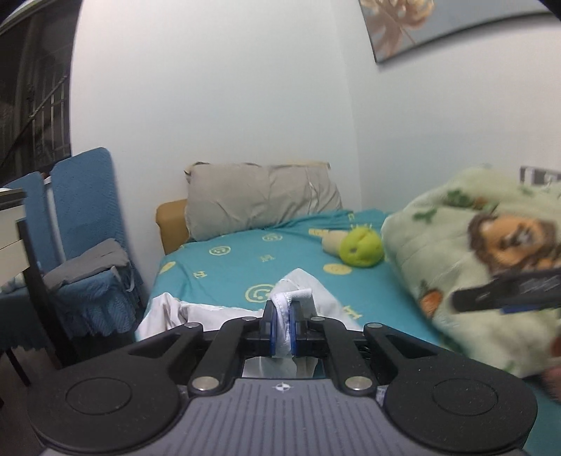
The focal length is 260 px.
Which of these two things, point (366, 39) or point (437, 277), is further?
point (366, 39)

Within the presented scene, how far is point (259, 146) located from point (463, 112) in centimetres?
93.6

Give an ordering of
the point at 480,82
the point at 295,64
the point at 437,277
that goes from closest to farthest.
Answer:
the point at 437,277 → the point at 480,82 → the point at 295,64

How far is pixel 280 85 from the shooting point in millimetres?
1180

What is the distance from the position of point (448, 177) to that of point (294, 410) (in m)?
1.096

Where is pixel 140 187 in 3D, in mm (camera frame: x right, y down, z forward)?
(-677, -269, 1089)

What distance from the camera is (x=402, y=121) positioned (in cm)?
101.8

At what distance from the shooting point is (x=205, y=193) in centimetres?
103.2

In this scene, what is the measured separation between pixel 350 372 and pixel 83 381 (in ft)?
0.245

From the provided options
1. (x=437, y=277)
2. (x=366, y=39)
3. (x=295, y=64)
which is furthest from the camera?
(x=295, y=64)

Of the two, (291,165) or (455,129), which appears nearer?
(455,129)

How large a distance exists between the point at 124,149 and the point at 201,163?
404 millimetres

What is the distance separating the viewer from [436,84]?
761mm

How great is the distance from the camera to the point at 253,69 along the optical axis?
44.01 inches

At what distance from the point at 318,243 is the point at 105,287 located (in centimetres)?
74.6

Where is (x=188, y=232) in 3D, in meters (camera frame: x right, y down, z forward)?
(-0.400, -0.054, 1.055)

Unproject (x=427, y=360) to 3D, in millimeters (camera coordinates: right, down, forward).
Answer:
(44, 35, 65)

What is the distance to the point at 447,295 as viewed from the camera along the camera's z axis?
0.327 metres

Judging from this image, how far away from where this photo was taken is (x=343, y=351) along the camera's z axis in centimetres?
7.8

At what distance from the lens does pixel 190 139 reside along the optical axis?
1.114 m

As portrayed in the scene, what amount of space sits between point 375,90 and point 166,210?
1.174 m

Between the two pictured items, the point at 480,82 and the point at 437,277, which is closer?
the point at 437,277

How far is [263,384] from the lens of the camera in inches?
2.41
